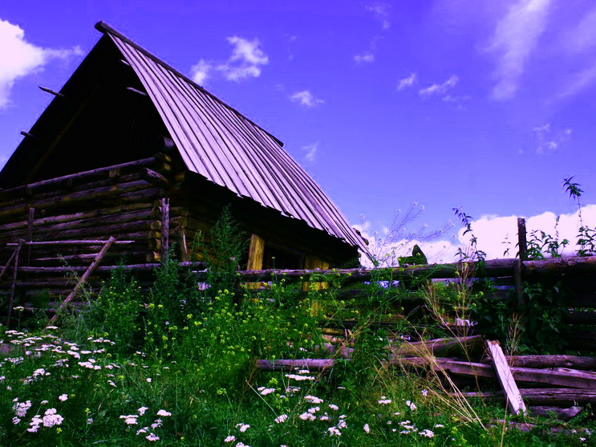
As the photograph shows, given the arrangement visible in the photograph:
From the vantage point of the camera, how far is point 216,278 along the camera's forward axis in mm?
6514

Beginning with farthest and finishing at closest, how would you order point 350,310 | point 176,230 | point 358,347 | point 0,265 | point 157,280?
point 0,265 > point 176,230 > point 157,280 > point 350,310 > point 358,347

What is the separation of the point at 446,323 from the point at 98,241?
6.56m

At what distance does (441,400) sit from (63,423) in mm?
2666

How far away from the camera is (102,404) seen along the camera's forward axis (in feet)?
10.1

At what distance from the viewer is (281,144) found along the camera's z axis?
58.7 feet

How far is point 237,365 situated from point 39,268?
6567mm

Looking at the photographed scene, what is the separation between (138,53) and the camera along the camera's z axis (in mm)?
11364

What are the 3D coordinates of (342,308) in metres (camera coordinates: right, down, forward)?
(0.45, 0.87, 4.84)

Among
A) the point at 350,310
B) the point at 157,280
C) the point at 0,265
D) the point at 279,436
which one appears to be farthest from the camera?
the point at 0,265

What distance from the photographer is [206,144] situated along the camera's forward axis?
30.8ft

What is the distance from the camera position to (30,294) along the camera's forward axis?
9.81 meters

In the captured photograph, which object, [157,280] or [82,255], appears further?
[82,255]

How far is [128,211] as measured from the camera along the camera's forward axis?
358 inches

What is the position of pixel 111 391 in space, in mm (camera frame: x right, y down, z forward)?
(-1329, 1197, 3357)

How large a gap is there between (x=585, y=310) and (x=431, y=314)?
1.84 metres

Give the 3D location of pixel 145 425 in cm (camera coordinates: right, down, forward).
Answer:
(-97, 129, 300)

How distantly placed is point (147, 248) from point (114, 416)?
5.70 meters

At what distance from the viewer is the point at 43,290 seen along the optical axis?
8.98m

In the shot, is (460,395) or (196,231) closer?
(460,395)

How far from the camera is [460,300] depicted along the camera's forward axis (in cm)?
511

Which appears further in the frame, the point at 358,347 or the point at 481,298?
the point at 481,298

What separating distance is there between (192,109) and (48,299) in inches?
197
